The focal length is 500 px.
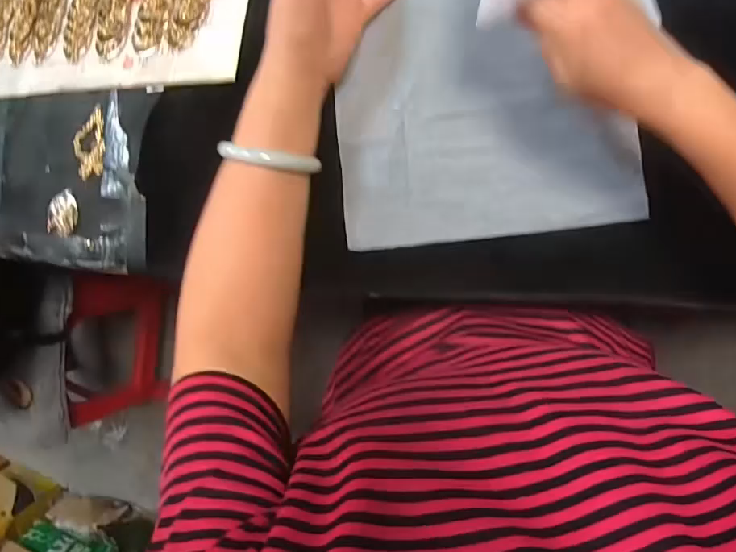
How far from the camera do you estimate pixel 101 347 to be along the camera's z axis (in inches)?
45.72

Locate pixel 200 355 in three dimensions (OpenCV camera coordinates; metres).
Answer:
(-0.114, 0.054, 0.319)

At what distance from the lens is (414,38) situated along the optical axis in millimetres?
373

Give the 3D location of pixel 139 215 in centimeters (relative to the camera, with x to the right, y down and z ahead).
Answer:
(-20.7, -4.9, 40.9)

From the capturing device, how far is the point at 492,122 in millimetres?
372

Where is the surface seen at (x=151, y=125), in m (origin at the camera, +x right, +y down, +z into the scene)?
(-0.201, -0.128, 0.404)

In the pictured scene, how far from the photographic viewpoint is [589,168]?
364mm

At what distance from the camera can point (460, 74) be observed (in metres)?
0.371

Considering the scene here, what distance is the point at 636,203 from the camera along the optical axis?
1.198ft

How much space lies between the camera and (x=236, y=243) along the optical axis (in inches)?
12.39

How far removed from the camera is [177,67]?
393mm

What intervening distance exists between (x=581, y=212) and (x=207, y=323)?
0.969ft

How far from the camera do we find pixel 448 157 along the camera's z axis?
0.377 m

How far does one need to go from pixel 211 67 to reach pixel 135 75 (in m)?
0.085
